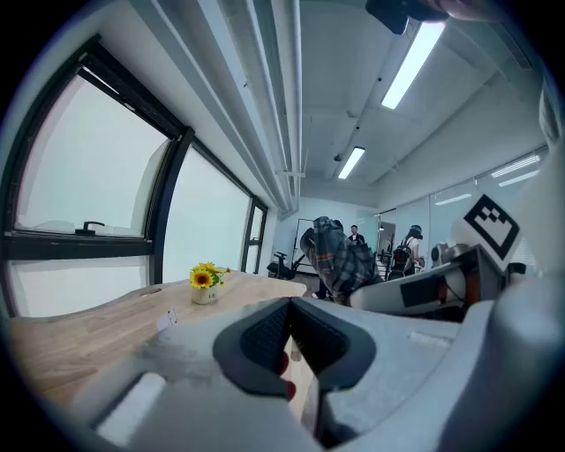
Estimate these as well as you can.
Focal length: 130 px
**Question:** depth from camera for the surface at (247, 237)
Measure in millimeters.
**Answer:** 2341 mm.

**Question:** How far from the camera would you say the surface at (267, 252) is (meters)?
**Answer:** 3.180 m.

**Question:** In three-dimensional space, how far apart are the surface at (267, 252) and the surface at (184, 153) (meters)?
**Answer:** 2.686 m.

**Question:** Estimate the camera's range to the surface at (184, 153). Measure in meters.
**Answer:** 0.769 m.

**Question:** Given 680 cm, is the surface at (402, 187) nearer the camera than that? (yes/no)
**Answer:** Yes.

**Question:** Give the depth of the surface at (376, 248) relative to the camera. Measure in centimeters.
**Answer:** 380.8 cm.

